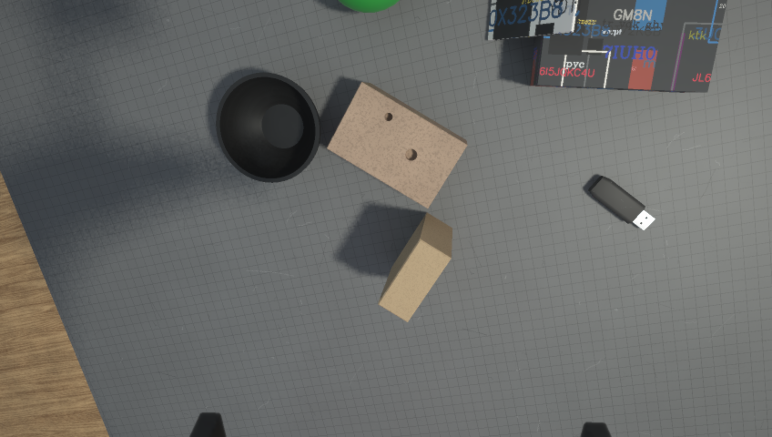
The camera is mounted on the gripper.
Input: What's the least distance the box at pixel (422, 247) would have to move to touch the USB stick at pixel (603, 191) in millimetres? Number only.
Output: 108
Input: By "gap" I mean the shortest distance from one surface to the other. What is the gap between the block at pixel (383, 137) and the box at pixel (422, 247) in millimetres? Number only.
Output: 12
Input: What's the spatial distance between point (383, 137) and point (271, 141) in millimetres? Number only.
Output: 104
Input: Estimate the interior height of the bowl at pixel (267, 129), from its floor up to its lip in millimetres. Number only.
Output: 32
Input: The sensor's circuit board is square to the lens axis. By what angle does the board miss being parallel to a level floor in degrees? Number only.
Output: 17
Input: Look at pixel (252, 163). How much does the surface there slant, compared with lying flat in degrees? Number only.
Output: 64
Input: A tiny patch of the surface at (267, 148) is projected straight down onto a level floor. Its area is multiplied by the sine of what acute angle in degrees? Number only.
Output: 46
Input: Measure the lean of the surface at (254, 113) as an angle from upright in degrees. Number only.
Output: 45
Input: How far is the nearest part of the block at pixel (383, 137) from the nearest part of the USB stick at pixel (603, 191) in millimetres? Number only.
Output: 101
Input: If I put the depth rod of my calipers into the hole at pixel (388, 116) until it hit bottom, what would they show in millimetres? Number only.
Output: 7
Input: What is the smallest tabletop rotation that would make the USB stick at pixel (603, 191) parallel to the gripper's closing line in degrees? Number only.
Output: 36
